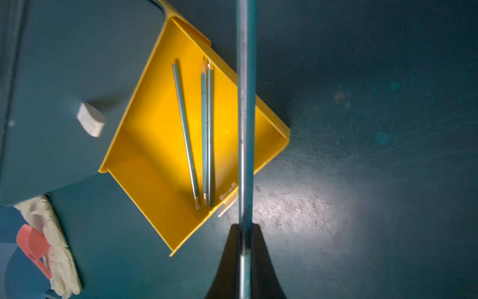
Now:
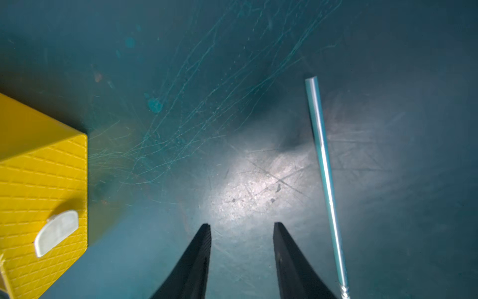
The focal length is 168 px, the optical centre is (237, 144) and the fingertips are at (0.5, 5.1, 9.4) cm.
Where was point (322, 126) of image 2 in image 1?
out of view
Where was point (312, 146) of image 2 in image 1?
out of view
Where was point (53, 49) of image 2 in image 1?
[309, 60]
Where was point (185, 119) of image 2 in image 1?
[406, 160]
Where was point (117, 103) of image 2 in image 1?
[343, 121]
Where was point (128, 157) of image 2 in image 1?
[317, 164]
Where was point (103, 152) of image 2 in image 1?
[293, 150]
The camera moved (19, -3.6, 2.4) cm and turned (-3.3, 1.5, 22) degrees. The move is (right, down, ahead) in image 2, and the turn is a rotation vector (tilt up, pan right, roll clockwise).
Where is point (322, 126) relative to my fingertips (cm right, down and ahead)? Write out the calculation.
Match in image 1: out of view, so can't triangulate
Estimated depth ≈ 11.5 cm
Right of the camera = (x - centre x) · depth / focal length = (322 - 237) · 11.5 / 168 = 5.8 cm
Down from the camera = (y - centre y) · depth / focal length = (126 - 144) · 11.5 / 168 = -1.2 cm
Offset = (right, down, depth) - fingertips = (5.8, -1.2, 11.5) - (0.5, 5.1, 9.4) = (5.3, -6.3, 2.1) cm
Would closing now pinch that exact spot? no
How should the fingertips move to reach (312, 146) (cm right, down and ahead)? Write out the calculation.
Match in image 1: out of view, so can't triangulate
Estimated depth ≈ 12.1 cm
Right of the camera = (x - centre x) · depth / focal length = (312 - 237) · 12.1 / 168 = 5.4 cm
Down from the camera = (y - centre y) · depth / focal length = (146 - 144) · 12.1 / 168 = 0.1 cm
Offset = (right, down, depth) - fingertips = (5.4, 0.1, 12.1) - (0.5, 5.1, 9.4) = (4.9, -5.0, 2.7) cm
Would closing now pinch that exact spot? no
